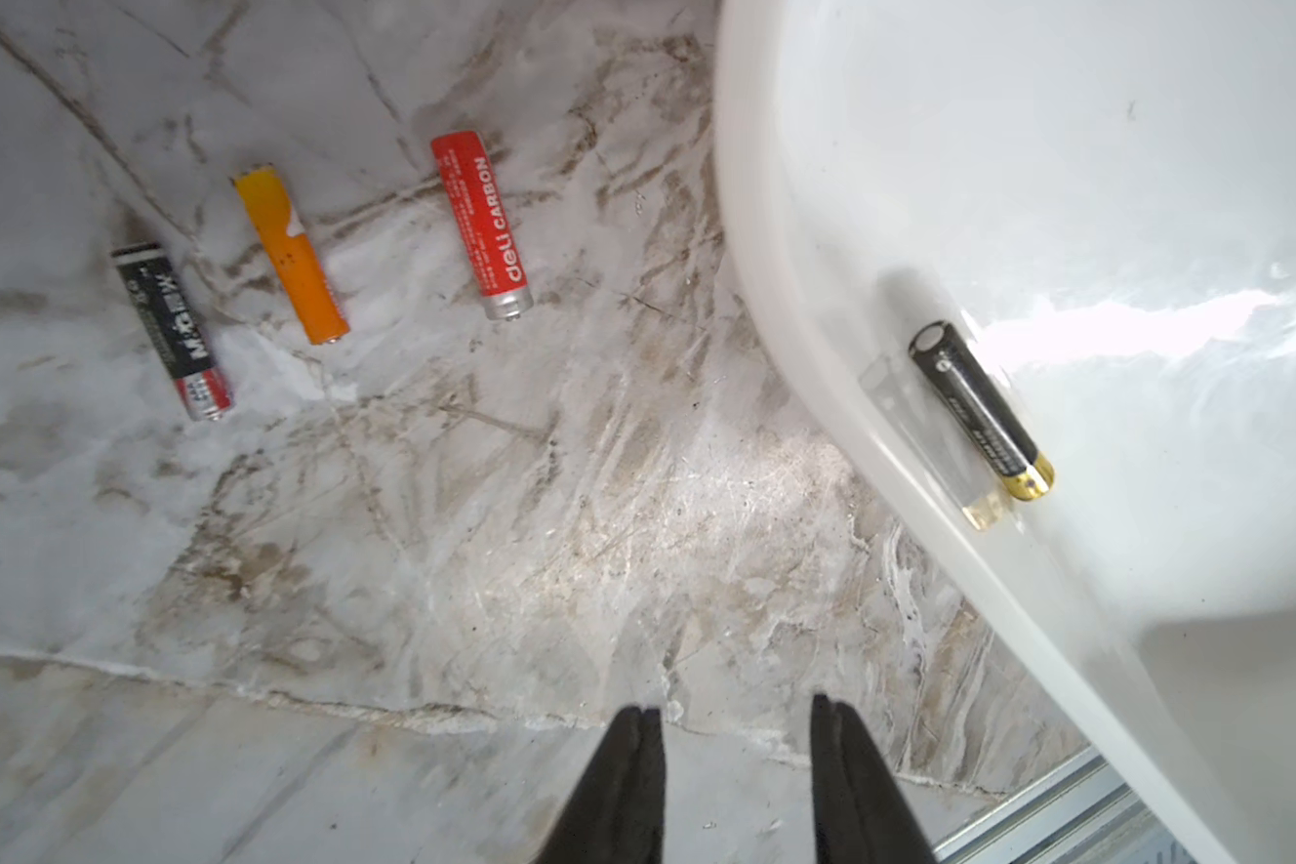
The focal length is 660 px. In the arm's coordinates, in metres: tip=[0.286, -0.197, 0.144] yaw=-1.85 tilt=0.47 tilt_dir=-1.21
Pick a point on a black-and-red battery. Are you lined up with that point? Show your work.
Black-and-red battery: pixel (143, 266)
Spot straight below the gripper: (590, 450)
Error right in the image ≈ -0.105 m
Error up in the image ≈ 0.060 m
Image right, in the arm's axes = (cos(yaw), sin(yaw)) = (cos(-1.85), sin(-1.85)) = (-0.276, -0.961)
Image up, in the arm's axes = (-sin(yaw), cos(yaw)) = (0.961, -0.276)
Move = error right · image right + error up · image up = -0.105 · (-0.276, -0.961) + 0.060 · (0.961, -0.276) = (0.087, 0.084) m
New position = tip + move = (0.286, -0.197) + (0.087, 0.084) = (0.373, -0.113) m
Length of the move = √(0.087² + 0.084²) = 0.121 m
Lined up (within 0.02 m)? 0.121 ≥ 0.02, so no
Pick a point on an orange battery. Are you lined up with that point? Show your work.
Orange battery: pixel (261, 188)
Spot straight below the gripper: (590, 450)
Error right in the image ≈ -0.078 m
Error up in the image ≈ 0.077 m
Image right, in the arm's axes = (cos(yaw), sin(yaw)) = (cos(-1.85), sin(-1.85)) = (-0.276, -0.961)
Image up, in the arm's axes = (-sin(yaw), cos(yaw)) = (0.961, -0.276)
Move = error right · image right + error up · image up = -0.078 · (-0.276, -0.961) + 0.077 · (0.961, -0.276) = (0.096, 0.054) m
New position = tip + move = (0.286, -0.197) + (0.096, 0.054) = (0.382, -0.143) m
Length of the move = √(0.096² + 0.054²) = 0.110 m
Lined up (within 0.02 m)? 0.110 ≥ 0.02, so no
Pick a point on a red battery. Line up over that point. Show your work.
Red battery: pixel (463, 160)
Spot straight below the gripper: (590, 450)
Error right in the image ≈ -0.032 m
Error up in the image ≈ 0.085 m
Image right, in the arm's axes = (cos(yaw), sin(yaw)) = (cos(-1.85), sin(-1.85)) = (-0.276, -0.961)
Image up, in the arm's axes = (-sin(yaw), cos(yaw)) = (0.961, -0.276)
Move = error right · image right + error up · image up = -0.032 · (-0.276, -0.961) + 0.085 · (0.961, -0.276) = (0.091, 0.007) m
New position = tip + move = (0.286, -0.197) + (0.091, 0.007) = (0.377, -0.190) m
Length of the move = √(0.091² + 0.007²) = 0.091 m
Lined up already (within 0.02 m)? 0.091 ≥ 0.02, so no
